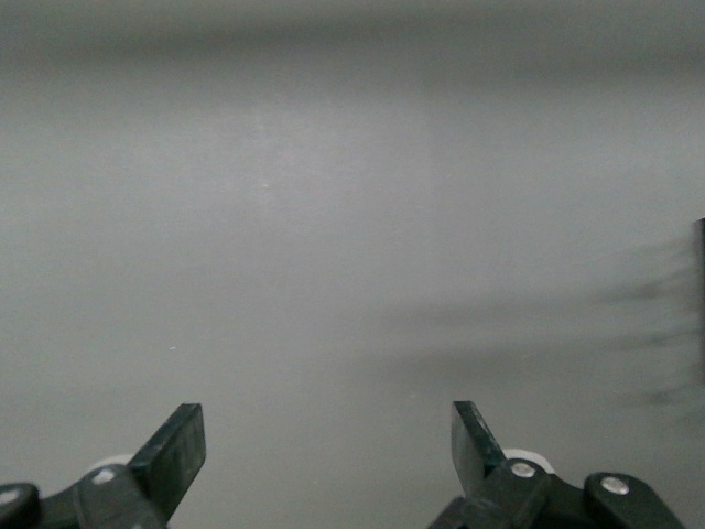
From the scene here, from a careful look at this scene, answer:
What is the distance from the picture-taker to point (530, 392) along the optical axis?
1.865ft

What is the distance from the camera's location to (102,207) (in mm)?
552

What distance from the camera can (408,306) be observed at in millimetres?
558

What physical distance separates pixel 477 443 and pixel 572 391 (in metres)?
0.528

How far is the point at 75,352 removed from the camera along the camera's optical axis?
0.576 meters

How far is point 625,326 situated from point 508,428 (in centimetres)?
20.3

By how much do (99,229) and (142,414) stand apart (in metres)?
0.258

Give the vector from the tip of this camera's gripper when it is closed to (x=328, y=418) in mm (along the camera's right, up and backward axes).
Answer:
(-26, -140, -415)

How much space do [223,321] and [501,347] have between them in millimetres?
370

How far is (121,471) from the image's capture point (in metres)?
0.109

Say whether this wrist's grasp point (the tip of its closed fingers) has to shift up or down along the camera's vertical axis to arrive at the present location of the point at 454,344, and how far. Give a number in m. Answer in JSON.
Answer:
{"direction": "down", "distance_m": 0.037}

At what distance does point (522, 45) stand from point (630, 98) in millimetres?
148

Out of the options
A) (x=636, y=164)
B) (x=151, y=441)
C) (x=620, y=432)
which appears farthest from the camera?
(x=620, y=432)

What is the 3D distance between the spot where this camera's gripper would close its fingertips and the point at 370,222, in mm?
402

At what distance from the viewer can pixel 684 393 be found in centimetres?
56.4

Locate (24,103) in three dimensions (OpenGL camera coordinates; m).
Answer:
(-0.420, 0.211, -0.538)

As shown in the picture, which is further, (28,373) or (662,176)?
(28,373)

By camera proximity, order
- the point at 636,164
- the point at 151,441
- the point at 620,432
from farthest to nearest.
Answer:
the point at 620,432, the point at 636,164, the point at 151,441

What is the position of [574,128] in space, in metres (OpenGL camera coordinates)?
(0.271, 0.175, -0.526)

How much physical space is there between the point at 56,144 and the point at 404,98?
0.448 m

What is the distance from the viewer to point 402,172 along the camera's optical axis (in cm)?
53.8

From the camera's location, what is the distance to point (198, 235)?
1.815ft

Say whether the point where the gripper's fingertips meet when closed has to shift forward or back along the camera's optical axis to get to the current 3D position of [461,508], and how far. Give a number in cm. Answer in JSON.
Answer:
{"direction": "back", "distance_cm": 8.0}

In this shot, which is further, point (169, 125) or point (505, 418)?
point (505, 418)

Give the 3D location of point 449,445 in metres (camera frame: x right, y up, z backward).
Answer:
(0.128, -0.241, -0.580)

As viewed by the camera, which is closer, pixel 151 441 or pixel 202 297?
pixel 151 441

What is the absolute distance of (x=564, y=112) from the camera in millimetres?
524
